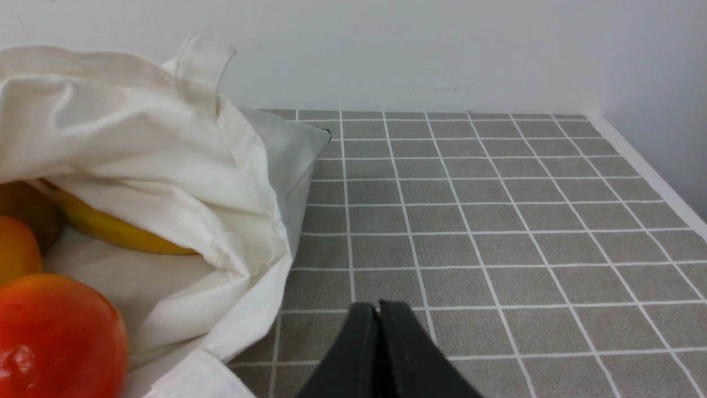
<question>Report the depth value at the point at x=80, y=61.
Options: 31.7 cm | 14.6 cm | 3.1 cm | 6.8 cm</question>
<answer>31.7 cm</answer>
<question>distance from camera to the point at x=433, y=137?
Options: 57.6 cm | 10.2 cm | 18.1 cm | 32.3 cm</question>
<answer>57.6 cm</answer>
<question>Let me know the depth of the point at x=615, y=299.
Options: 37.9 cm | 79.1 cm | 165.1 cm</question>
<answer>37.9 cm</answer>
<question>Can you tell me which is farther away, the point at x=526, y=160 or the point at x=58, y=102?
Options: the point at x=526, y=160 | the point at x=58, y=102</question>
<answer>the point at x=526, y=160</answer>
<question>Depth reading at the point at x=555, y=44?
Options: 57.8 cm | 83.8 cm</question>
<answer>57.8 cm</answer>
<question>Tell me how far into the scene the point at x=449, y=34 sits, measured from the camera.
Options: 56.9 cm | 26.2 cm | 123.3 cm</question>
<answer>56.9 cm</answer>
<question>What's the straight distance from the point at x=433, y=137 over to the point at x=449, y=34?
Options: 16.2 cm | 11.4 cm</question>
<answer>11.4 cm</answer>
